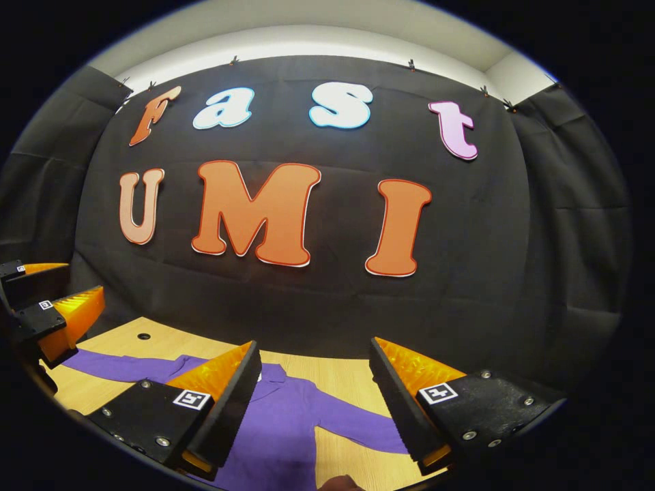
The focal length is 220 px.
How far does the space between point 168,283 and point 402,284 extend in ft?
2.458

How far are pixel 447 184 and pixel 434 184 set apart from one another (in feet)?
0.157

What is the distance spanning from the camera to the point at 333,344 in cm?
66.0

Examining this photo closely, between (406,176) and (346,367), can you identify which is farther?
(346,367)

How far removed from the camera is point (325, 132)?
0.515m

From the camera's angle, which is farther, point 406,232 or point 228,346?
point 228,346

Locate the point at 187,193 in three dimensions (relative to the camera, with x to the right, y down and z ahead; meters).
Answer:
(-0.394, -0.175, 0.519)

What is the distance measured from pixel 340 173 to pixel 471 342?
839mm

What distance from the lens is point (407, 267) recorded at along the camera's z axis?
1.947 ft

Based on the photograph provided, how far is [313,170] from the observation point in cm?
52.7

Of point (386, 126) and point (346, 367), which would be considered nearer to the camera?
point (386, 126)

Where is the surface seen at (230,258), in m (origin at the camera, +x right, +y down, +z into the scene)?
(-0.269, 0.041, 0.567)

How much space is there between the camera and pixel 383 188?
0.545m

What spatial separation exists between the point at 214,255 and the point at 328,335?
1.478ft

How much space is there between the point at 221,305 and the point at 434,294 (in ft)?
2.222

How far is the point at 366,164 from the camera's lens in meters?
0.533

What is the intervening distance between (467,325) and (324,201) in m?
0.702

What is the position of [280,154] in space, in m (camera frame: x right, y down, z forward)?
(-0.116, -0.271, 0.518)

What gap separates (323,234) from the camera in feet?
1.847

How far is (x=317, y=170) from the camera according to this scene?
52.8cm

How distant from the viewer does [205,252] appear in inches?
21.89
